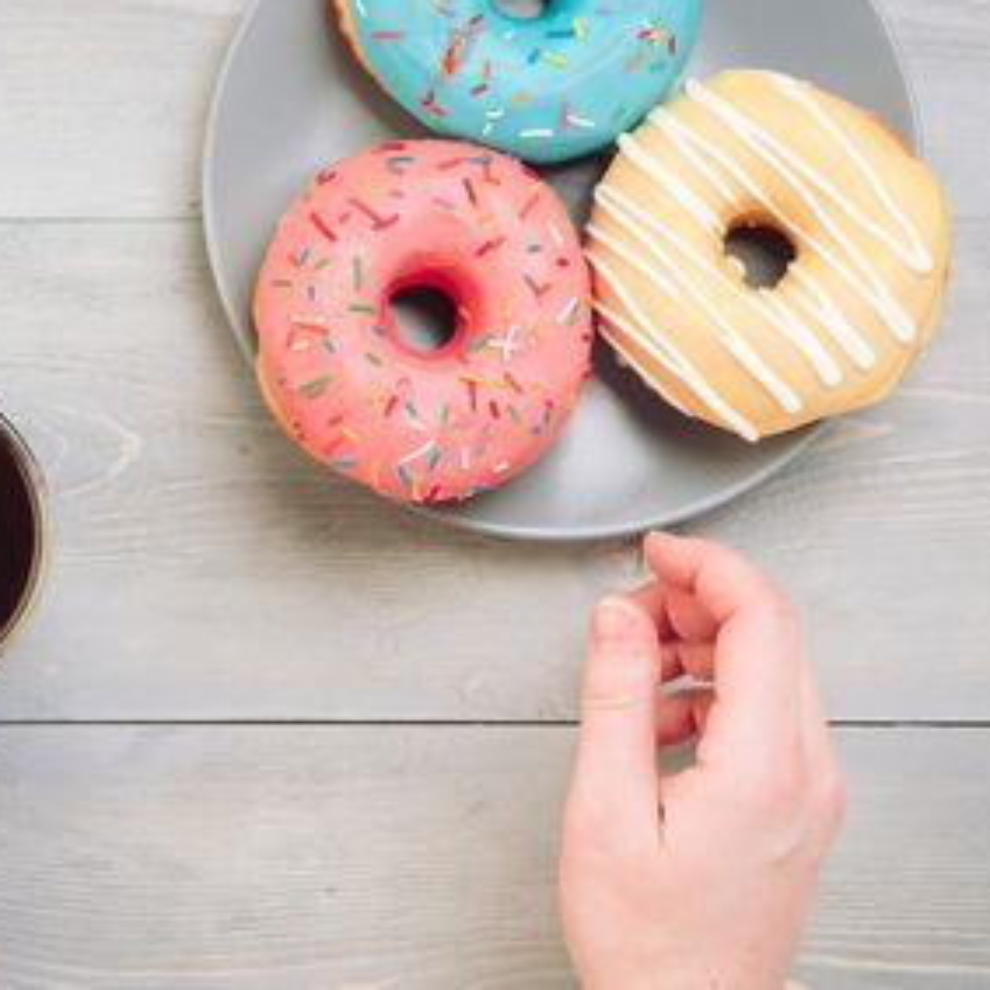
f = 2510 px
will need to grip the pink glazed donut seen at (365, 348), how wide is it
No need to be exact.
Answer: roughly 90 millimeters
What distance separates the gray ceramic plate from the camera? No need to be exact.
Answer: Close to 711 millimeters.
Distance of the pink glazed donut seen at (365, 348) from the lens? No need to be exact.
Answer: It's roughly 672 millimeters from the lens.
